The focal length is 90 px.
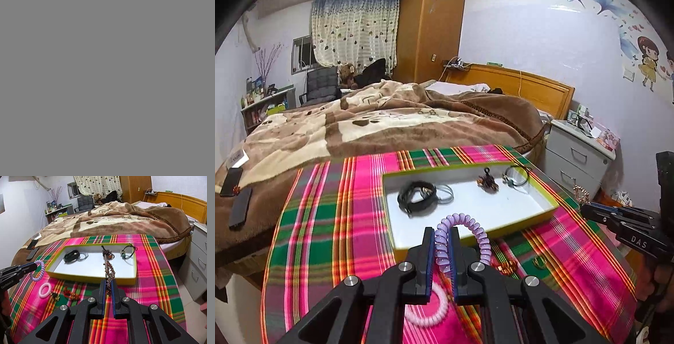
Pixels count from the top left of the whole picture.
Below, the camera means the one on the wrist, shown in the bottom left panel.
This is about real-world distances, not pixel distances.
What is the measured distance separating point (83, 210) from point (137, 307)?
95.84 inches

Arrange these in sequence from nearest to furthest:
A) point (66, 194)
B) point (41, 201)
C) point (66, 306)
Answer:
point (66, 306) < point (41, 201) < point (66, 194)

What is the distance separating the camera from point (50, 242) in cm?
68.3

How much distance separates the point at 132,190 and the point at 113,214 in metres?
1.111

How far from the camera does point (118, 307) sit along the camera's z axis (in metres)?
0.068

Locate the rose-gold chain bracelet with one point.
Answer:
(110, 272)

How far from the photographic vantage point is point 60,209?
1987 millimetres

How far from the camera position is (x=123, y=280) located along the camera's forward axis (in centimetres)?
20.1

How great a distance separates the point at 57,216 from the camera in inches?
81.84

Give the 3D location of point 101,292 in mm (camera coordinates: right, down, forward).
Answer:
(-3, 33, 85)

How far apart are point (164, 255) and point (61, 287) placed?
1.195 ft

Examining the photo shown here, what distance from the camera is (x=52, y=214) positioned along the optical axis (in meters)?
2.061

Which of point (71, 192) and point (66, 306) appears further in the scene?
point (71, 192)

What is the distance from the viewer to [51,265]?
288 mm

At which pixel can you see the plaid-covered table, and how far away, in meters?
(152,285), 0.198 meters

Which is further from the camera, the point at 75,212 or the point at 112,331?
the point at 75,212

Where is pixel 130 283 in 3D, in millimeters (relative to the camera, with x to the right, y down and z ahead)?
(65, 59, 206)

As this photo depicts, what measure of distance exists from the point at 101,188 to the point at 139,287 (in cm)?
273.5

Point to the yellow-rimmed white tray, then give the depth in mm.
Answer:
(93, 276), 212 mm

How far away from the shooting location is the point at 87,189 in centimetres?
192.5
